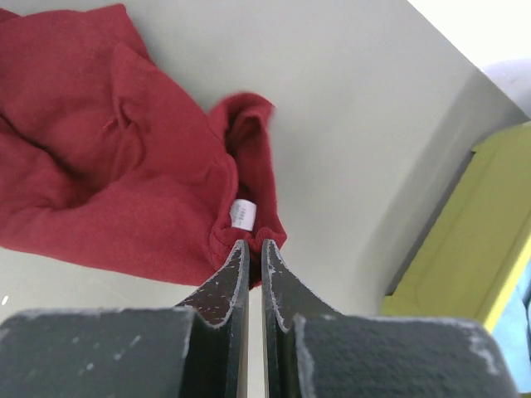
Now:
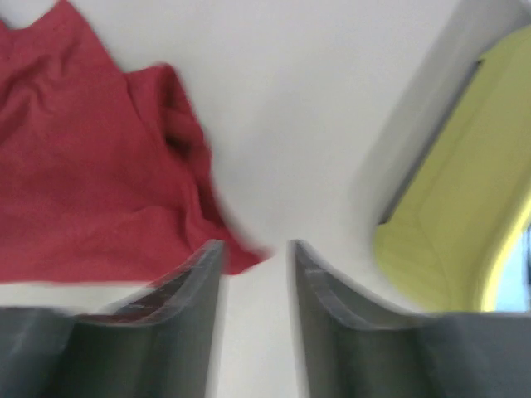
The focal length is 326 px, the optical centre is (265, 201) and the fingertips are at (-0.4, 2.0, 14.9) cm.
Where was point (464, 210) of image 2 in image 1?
[453, 292]
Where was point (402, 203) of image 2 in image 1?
[404, 279]
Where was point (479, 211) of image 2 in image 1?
[464, 295]
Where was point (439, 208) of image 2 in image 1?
[434, 288]
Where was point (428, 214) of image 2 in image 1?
[425, 292]
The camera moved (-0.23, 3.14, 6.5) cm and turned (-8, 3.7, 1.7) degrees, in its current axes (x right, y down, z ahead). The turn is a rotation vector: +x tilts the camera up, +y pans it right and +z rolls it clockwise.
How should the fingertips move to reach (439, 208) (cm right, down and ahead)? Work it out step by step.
Same point in image 1: (434, 288)
Lens distortion: small
With the camera's turn undone = (434, 288) rotated by (8, -3.7, -1.7) degrees = (406, 234)
Parallax in x = 406 - 439 = -33 px
Pixels from centre = 406 - 265 = 141 px
Depth = (focal length · move right - pixels from centre · move ahead) / parallax = (326 · (-0.23) - 141 · 6.5) / (-33) = (-74.98 - 916.5) / (-33) = -991.48 / (-33) = 30.0 cm
Right of the camera ≈ 16.2 cm
Down from the camera ≈ 0.6 cm
Offset = (right, down, depth) - fingertips = (16.2, 0.6, 30.0) - (-0.4, 2.0, 14.9) = (16.6, -1.4, 15.1) cm
Between the fingers? no
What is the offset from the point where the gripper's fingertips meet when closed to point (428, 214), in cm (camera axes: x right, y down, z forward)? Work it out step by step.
Same point in image 1: (425, 292)
Lens distortion: small
With the camera's turn undone = (425, 292) rotated by (8, -3.7, -1.7) degrees = (398, 238)
Parallax in x = 398 - 428 = -30 px
Pixels from centre = 398 - 265 = 133 px
Depth = (focal length · move right - pixels from centre · move ahead) / parallax = (326 · (-0.23) - 133 · 6.5) / (-30) = (-74.98 - 864.5) / (-30) = -939.48 / (-30) = 31.3 cm
Right of the camera ≈ 15.8 cm
Down from the camera ≈ 1.2 cm
Offset = (right, down, depth) - fingertips = (15.8, 1.2, 31.3) - (-0.4, 2.0, 14.9) = (16.2, -0.8, 16.4) cm
Between the fingers? no
